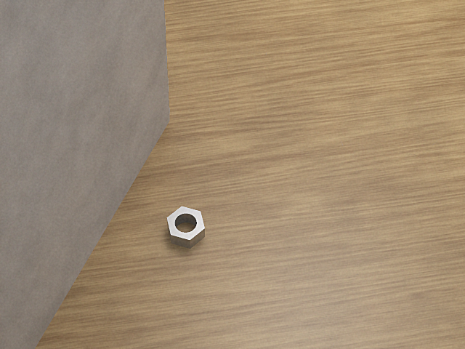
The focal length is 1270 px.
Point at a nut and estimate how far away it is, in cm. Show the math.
Pixel: (186, 217)
Edges: (181, 206), (191, 248)
Apparent span = √((191 - 181)² + (248 - 206)²) = 43 px
Physical span ≈ 4.0 cm
Distance = focal length × physical span / apparent span = 1270 × 4.0 / 43 = 118.1 cm
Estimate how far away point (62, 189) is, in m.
1.04
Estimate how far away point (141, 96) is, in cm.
114.5
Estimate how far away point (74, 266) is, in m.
1.15
